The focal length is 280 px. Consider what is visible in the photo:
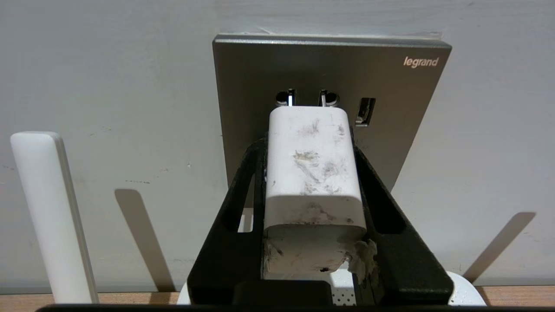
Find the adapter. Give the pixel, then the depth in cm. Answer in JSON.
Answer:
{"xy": [312, 169], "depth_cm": 9.5}

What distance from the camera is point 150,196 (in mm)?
169

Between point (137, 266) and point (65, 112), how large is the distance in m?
0.14

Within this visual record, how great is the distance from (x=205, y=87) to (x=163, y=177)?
0.209 feet

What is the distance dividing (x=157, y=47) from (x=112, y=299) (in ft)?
0.71

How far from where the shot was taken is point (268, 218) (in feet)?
0.29

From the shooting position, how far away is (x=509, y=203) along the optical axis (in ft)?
0.59

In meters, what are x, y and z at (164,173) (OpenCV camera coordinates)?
(-0.064, 0.008, 0.157)

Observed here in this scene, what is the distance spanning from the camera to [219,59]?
4.18 inches

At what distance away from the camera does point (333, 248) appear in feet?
0.31

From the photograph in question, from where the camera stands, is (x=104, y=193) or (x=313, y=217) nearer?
(x=313, y=217)

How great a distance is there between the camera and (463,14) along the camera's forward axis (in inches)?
4.20

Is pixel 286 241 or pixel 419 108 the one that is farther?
pixel 419 108

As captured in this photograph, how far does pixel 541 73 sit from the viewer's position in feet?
0.40

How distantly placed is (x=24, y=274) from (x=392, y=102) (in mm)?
289

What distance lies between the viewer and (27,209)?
0.17m

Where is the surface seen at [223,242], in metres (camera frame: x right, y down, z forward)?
(-0.015, 0.023, 0.079)

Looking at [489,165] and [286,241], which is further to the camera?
[489,165]
